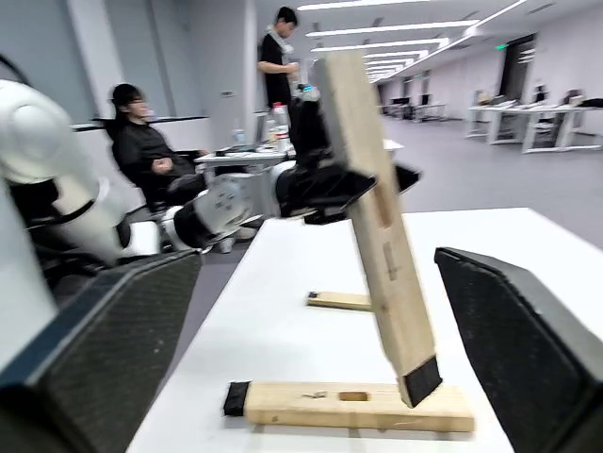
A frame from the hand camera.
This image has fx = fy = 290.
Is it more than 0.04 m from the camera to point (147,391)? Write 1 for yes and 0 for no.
1

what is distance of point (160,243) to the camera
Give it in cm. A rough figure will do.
33

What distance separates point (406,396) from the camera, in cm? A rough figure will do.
21

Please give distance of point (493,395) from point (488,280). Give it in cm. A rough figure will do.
3

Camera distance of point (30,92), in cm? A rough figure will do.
22

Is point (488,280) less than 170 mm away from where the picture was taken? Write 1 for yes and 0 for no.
1

